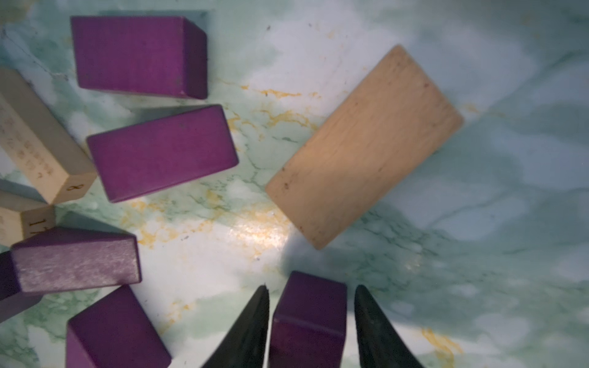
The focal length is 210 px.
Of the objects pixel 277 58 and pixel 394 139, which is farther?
pixel 277 58

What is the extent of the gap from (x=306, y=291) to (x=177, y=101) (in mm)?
108

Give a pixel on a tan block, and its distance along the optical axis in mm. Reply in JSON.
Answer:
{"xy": [363, 147], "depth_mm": 67}

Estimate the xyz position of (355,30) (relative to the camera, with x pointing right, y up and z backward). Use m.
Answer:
(0.021, 0.059, -0.088)

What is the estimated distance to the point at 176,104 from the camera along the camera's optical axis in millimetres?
106

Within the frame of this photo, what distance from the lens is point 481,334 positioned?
98 mm

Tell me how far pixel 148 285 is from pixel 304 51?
155 millimetres

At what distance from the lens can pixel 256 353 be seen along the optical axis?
0.084 metres

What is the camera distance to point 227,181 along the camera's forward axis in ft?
0.355

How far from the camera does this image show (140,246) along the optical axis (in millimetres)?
124

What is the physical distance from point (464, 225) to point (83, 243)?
200mm

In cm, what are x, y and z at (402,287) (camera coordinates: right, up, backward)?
(4.7, -4.9, -10.1)

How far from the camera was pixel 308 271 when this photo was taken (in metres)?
0.108

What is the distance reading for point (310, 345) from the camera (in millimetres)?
79

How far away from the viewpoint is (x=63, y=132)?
116mm

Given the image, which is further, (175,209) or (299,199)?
(175,209)

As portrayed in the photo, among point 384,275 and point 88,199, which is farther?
point 88,199

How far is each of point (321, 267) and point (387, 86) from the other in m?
0.083
